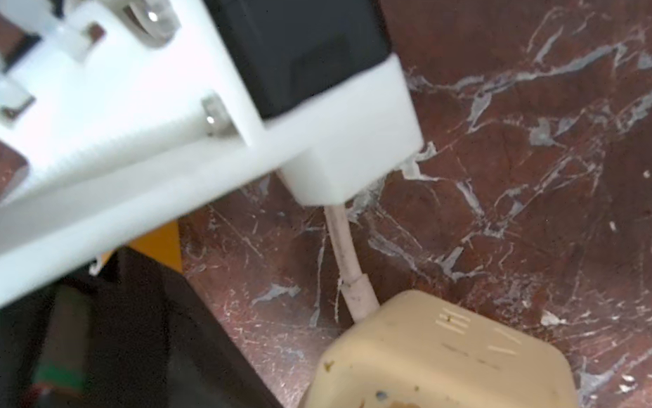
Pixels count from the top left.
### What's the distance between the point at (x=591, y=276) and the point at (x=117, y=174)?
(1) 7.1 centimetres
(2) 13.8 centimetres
(2)

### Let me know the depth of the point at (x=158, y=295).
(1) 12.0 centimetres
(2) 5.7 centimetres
(1)

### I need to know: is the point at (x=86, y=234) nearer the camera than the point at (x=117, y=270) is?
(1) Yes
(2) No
(1)

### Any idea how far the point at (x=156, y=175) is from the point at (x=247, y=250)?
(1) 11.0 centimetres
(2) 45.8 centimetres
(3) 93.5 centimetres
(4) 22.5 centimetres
(1)

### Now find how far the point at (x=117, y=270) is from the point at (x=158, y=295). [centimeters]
1.0 centimetres.

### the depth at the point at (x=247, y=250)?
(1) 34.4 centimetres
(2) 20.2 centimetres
(2)

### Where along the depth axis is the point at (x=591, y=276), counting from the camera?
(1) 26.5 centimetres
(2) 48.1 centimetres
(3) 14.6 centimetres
(3)

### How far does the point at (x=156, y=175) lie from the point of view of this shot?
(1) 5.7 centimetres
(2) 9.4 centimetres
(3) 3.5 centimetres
(2)

